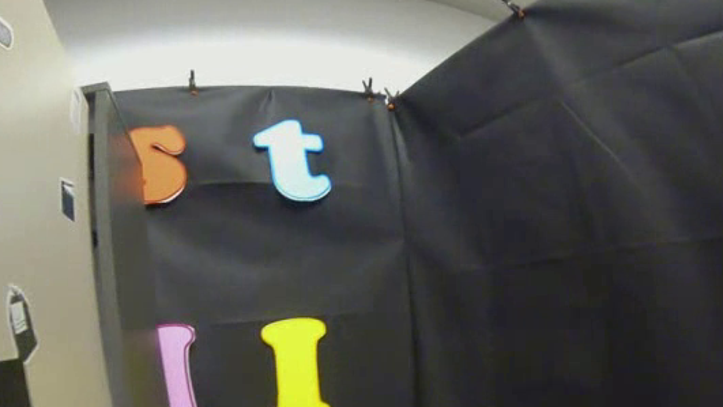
Is the spot at pixel column 550, row 105 further away from the camera than the spot at pixel column 255, row 37? Yes or no?
no
Depth-wise, which is further back, the spot at pixel column 591, row 80 or the spot at pixel column 463, row 119? Answer in a sentence.
Between the spot at pixel column 591, row 80 and the spot at pixel column 463, row 119, the greater distance from the camera belongs to the spot at pixel column 463, row 119.
camera to the spot at pixel column 421, row 339 distance pls
No need to be exact. Answer in a sentence.
The distance from the camera to the spot at pixel column 421, row 339 comes out to 31 centimetres.
camera distance: the spot at pixel column 83, row 278 less than the spot at pixel column 162, row 177? Yes or no?
yes
What distance separates the spot at pixel column 591, row 80 from the spot at pixel column 421, row 339? No need to be exact. Answer in a sentence.
The straight-line distance between the spot at pixel column 591, row 80 and the spot at pixel column 421, row 339 is 24 centimetres.
